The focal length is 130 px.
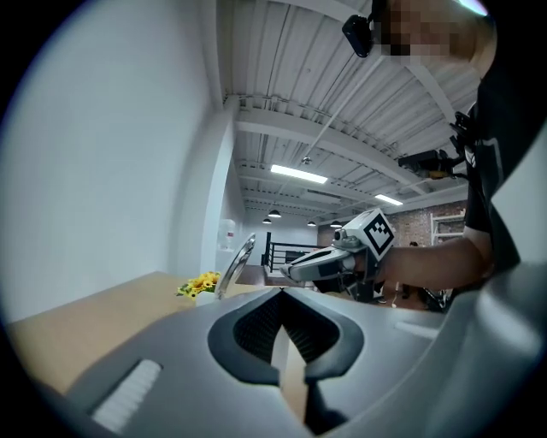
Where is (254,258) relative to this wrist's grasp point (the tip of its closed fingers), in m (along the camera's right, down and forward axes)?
(-0.761, 1.411, 4.514)

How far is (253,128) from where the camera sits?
5.495 feet

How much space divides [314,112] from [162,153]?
6.791ft

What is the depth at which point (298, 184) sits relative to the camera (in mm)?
3764

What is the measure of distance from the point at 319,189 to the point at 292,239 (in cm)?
209.0

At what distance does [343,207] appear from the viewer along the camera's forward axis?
4391mm

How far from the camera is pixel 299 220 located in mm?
5012

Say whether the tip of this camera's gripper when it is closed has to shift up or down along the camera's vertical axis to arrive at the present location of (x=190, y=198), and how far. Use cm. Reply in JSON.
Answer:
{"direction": "up", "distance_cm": 25.8}

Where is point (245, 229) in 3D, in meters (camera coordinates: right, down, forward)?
(-1.065, 0.386, 4.675)

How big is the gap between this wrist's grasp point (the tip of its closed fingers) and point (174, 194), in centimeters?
123.1

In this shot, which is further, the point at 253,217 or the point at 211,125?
the point at 253,217

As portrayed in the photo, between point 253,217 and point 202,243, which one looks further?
point 253,217

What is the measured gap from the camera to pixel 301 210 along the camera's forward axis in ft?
16.00

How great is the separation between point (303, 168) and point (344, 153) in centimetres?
148.0

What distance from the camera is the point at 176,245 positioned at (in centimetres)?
102.0

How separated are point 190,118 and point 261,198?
143.23 inches

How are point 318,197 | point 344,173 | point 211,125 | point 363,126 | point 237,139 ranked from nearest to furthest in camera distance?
point 211,125 < point 363,126 < point 237,139 < point 344,173 < point 318,197

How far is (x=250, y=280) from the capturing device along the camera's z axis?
3216mm

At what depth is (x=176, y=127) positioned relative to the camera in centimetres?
74.1

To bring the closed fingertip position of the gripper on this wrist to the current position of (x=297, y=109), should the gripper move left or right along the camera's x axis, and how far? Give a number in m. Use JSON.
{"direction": "right", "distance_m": 0.348}

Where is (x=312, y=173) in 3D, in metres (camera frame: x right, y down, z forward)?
(0.762, -0.931, 2.470)

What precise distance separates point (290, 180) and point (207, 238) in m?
3.08

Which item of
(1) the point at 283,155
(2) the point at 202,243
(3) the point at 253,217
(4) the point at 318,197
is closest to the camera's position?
(2) the point at 202,243

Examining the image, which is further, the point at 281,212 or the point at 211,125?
the point at 281,212

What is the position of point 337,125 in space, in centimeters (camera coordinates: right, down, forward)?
(105.7, -159.2, 177.6)

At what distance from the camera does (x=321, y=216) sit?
491.1 centimetres

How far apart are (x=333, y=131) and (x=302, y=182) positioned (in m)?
2.00
